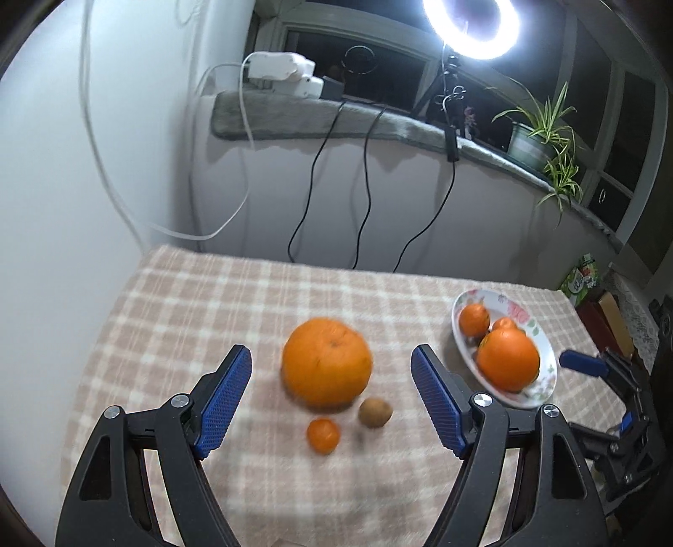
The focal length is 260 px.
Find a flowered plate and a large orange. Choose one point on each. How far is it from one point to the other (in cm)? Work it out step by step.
Flowered plate: at (496, 302), depth: about 31.0 cm
Large orange: at (326, 371), depth: about 17.4 cm
Gap in the image plane: about 23.8 cm
Depth gap = 31.0 - 17.4 = 13.6 cm
Distance = sqrt(gap in the image plane^2 + depth gap^2) = sqrt(23.8^2 + 13.6^2) = 27.4 cm
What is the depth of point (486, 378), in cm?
21.9
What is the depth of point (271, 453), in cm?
16.0
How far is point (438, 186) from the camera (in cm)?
45.6
